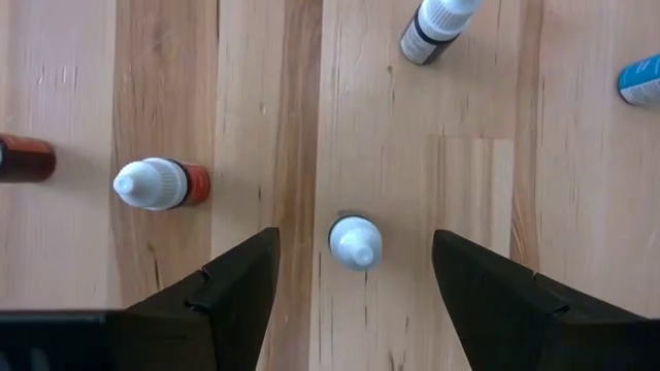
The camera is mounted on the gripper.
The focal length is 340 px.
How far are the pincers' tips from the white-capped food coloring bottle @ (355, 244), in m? about 0.007 metres
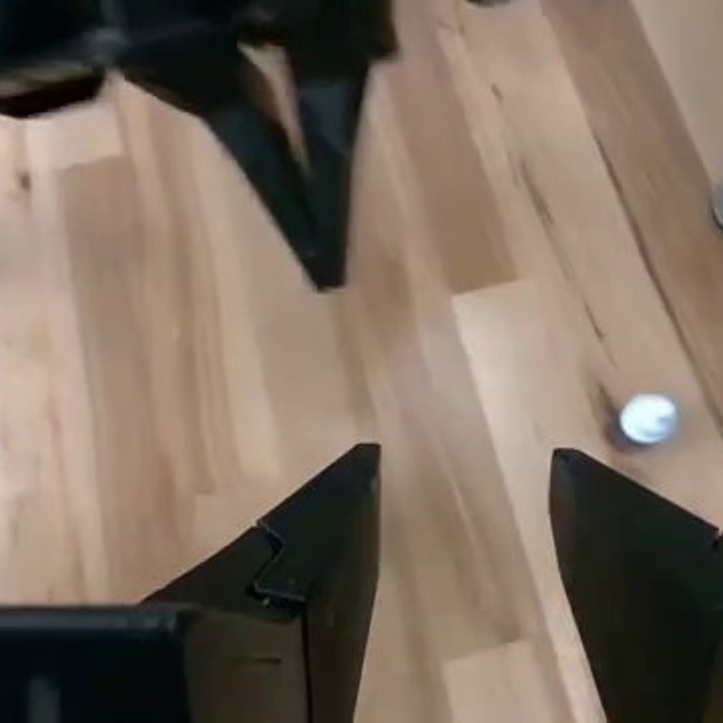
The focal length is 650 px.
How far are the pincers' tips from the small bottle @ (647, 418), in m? about 0.137 metres
